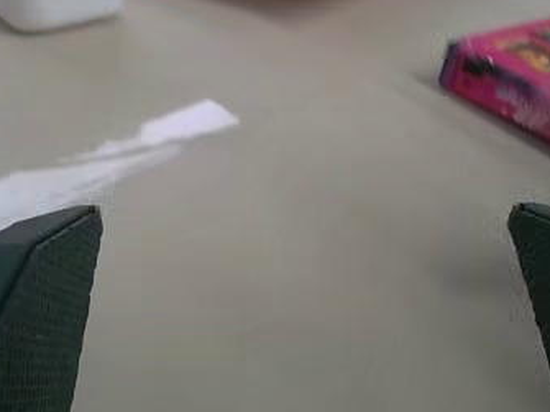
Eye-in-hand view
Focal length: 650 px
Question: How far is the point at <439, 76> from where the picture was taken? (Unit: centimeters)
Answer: 40.2 cm.

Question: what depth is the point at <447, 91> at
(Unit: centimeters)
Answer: 38.6 cm.

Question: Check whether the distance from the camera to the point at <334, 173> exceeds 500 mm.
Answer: No.

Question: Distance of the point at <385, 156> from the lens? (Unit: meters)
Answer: 0.318 m.

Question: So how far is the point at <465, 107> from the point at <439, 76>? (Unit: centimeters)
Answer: 4.1 cm.

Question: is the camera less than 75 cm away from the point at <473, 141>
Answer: Yes.

